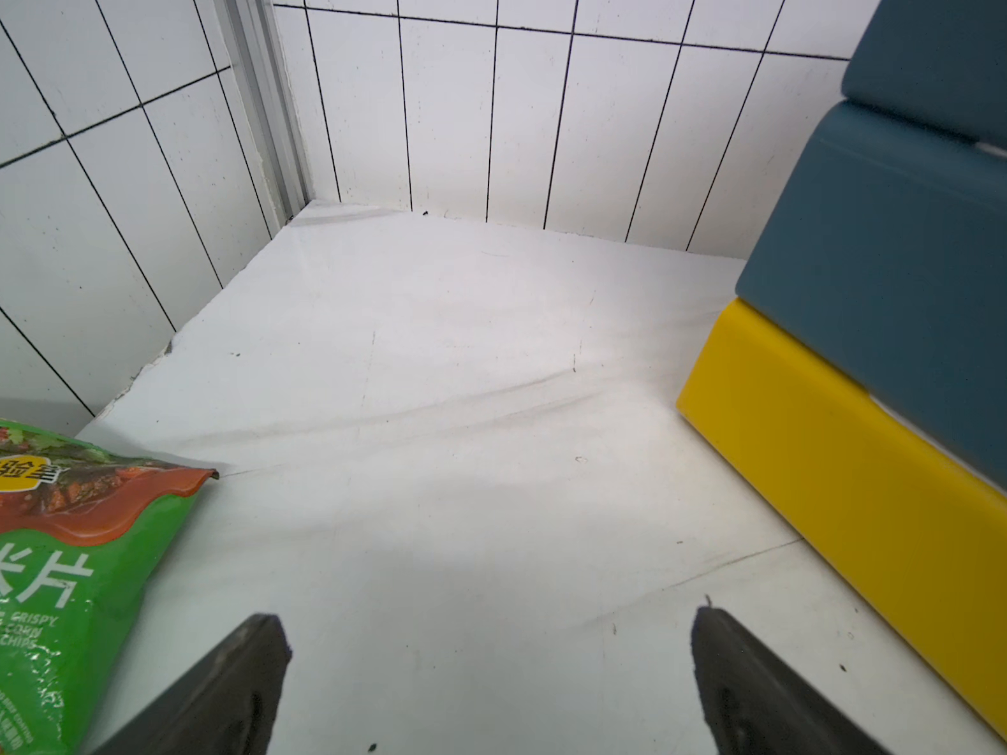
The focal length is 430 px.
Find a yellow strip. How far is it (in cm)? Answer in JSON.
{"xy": [958, 564], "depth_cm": 15.2}
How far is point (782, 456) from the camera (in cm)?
20.0
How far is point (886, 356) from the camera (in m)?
0.157
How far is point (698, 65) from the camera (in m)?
0.316
